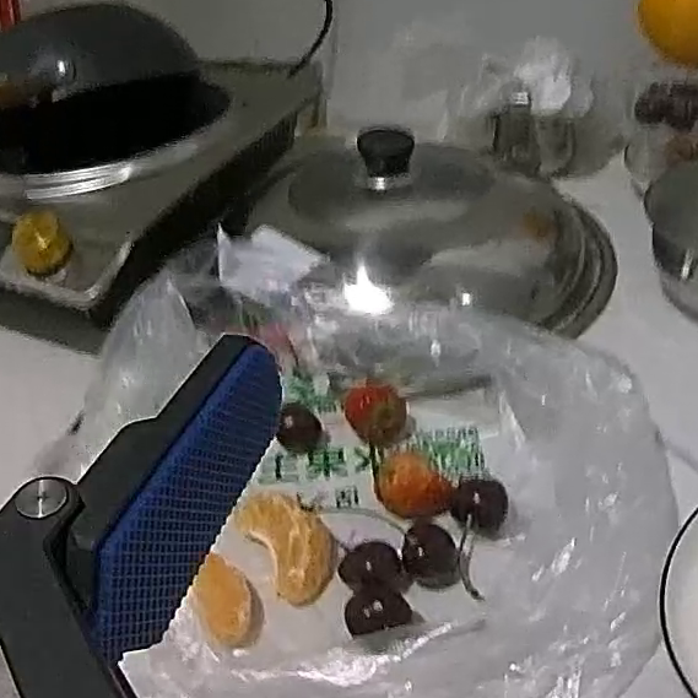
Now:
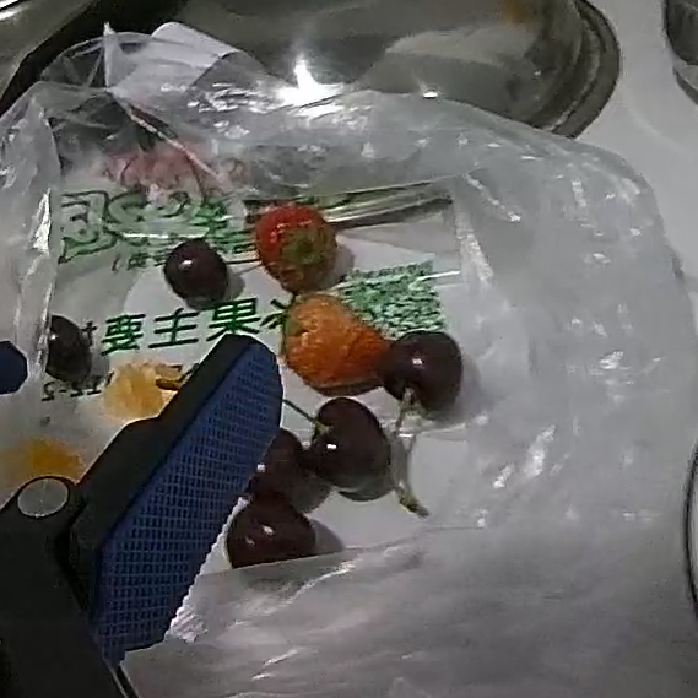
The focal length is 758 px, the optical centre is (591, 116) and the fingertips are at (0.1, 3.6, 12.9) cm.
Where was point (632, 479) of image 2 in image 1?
[626, 571]
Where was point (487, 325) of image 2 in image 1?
[522, 473]
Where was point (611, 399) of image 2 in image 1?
[612, 522]
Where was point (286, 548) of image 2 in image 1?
[390, 620]
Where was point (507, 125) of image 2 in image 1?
[537, 334]
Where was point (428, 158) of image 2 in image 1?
[482, 356]
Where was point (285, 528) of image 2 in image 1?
[390, 604]
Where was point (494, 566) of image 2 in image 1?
[536, 627]
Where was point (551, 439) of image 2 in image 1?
[572, 548]
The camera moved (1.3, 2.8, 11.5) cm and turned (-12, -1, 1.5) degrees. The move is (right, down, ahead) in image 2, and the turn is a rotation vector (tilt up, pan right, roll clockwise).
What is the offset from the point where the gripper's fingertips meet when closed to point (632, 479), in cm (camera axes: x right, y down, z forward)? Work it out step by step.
Match in image 1: (626, 571)
Lens distortion: too large to triangulate
Depth ≈ 17.9 cm
Right of the camera ≈ 1.1 cm
Down from the camera ≈ 9.3 cm
Offset = (right, down, depth) − fingertips = (1.1, 9.3, 17.9) − (0.1, 3.6, 12.9) = (1.0, 5.7, 5.0) cm
Between the fingers? no
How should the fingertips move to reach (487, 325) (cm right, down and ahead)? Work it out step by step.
Match in image 1: (522, 473)
Lens distortion: large, but it has little effect on this depth
Without the rotation = (522, 473) rotated by (12, 1, -1.5) degrees = (546, 295)
Disparity in x = 546 − 487 = 59 px
Pixels from centre = 546 − 591 = -45 px
Depth = (focal length × move right − pixels from centre × move ahead) / disparity = (758 × 1.3 − (-45) × 11.5) / 59 = (985.4 − (-517.5)) / 59 = 1502.9 / 59 = 25.5 cm
Right of the camera ≈ -3.6 cm
Down from the camera ≈ 7.3 cm
Offset = (right, down, depth) − fingertips = (-3.6, 7.3, 25.5) − (0.1, 3.6, 12.9) = (-3.7, 3.7, 12.6) cm
Between the fingers? no
